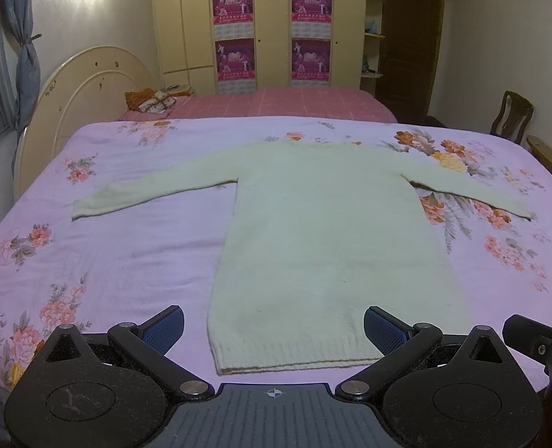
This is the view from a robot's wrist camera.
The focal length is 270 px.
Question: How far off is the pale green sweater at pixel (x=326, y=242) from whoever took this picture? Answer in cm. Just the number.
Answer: 43

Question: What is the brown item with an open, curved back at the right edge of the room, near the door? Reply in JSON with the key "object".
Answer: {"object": "chair"}

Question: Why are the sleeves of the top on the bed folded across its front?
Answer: They aren't folded across the front; both sleeves are spread out to the sides.

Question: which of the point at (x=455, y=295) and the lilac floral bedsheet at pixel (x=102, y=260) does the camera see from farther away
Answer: lilac floral bedsheet at pixel (x=102, y=260)

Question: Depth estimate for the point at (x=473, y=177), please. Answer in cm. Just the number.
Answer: 60

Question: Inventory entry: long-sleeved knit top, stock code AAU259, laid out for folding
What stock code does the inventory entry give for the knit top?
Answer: The stock code for the knit top is AAU259.

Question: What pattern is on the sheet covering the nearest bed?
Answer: Flowers in orange and pink

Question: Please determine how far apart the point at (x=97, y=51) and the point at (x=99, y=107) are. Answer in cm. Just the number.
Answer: 42

